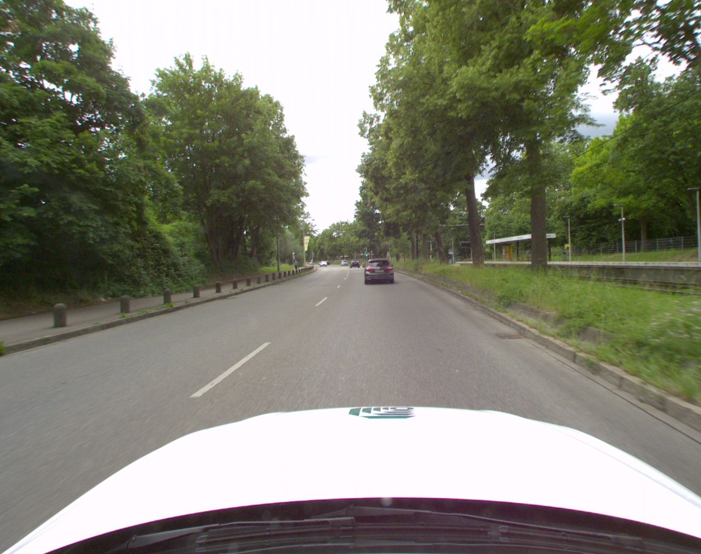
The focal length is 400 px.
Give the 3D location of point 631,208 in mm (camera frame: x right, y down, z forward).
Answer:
(23472, -5571, 31272)

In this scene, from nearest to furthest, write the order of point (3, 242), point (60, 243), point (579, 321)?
1. point (579, 321)
2. point (3, 242)
3. point (60, 243)

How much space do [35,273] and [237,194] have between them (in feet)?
59.6

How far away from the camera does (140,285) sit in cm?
1860

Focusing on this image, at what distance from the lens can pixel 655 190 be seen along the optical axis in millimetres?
32231

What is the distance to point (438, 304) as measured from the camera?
42.2ft

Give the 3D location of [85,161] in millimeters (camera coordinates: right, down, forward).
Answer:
(-8638, -3778, 13508)

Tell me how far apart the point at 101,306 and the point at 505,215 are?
216 feet

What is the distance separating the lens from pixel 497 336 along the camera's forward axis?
25.1 feet

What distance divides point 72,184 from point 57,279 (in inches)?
172

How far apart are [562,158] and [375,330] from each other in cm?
705

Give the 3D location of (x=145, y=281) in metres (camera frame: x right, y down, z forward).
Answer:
(-9.36, 0.14, 19.02)

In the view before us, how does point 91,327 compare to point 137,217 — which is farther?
point 137,217

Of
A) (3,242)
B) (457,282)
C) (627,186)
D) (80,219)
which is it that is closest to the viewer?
(3,242)

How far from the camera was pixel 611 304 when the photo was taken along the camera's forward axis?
699cm

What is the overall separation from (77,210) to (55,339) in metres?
5.64

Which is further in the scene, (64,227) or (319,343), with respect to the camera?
(64,227)

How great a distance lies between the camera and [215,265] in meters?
31.6

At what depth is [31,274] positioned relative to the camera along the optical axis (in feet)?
51.8

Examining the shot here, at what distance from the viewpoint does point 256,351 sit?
6.94 m

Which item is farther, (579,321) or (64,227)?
(64,227)

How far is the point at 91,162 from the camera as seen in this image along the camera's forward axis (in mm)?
14106

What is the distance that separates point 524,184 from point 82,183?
1380 centimetres
